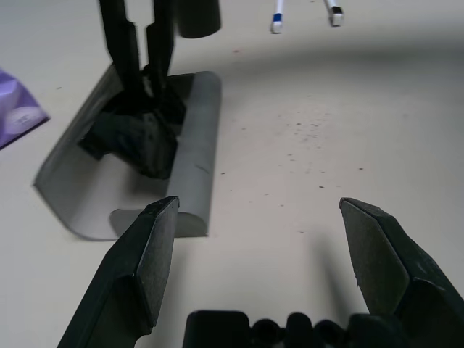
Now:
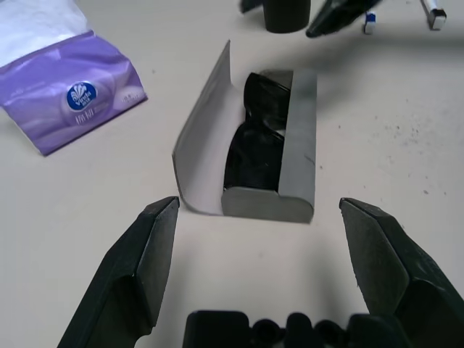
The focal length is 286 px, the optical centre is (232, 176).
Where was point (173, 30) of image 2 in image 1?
[84, 41]
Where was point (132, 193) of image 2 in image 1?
[22, 227]
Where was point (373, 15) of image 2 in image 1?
[280, 15]
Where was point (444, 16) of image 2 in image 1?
[341, 13]
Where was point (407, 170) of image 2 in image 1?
[305, 167]
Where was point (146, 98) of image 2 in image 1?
[47, 118]
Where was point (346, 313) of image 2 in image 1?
hidden
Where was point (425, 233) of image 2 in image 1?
[320, 229]
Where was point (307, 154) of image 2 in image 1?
[200, 163]
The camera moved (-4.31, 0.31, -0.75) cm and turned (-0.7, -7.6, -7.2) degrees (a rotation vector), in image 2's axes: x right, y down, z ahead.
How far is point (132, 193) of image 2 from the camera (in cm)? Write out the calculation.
Match in image 1: (22, 227)
Lens distortion: small
Without the rotation = (22, 227) rotated by (0.7, 7.6, 7.2) degrees = (72, 197)
Parallax in x = 72 - 132 = -60 px
Pixels from centre = 72 - 232 = -160 px
Depth = (focal length * move right - pixels from centre * move ahead) / parallax = (286 * (-4.31) - (-160) * (-0.75)) / (-60) = (-1232.66 - 120) / (-60) = -1352.66 / (-60) = 22.5 cm
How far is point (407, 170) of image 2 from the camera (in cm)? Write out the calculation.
Match in image 1: (305, 167)
Lens distortion: small
Without the rotation = (305, 167) rotated by (0.7, 7.6, 7.2) degrees = (348, 175)
Parallax in x = 348 - 407 = -59 px
Pixels from centre = 348 - 232 = 116 px
Depth = (focal length * move right - pixels from centre * move ahead) / parallax = (286 * (-4.31) - 116 * (-0.75)) / (-59) = (-1232.66 - (-87)) / (-59) = -1145.66 / (-59) = 19.4 cm
